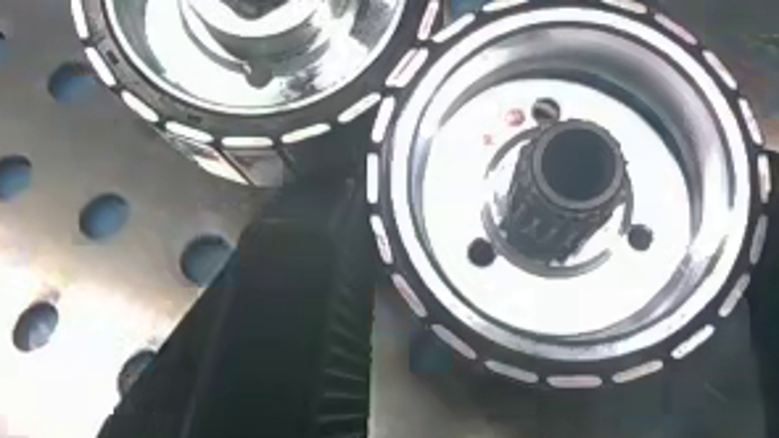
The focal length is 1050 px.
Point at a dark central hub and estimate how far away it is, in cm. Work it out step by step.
Location: (571, 170)
Edges: (543, 261), (589, 123)
Size in pixels = sqrt((589 - 543)**2 + (261 - 123)**2) = 145 px
True size ~ 1.4 cm
Depth = focal length * true size / size in pixels = 1050 * 1.4 / 145 = 10.1 cm
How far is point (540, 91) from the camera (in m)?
0.110
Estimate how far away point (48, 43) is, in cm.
17.1
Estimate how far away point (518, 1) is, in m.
0.112
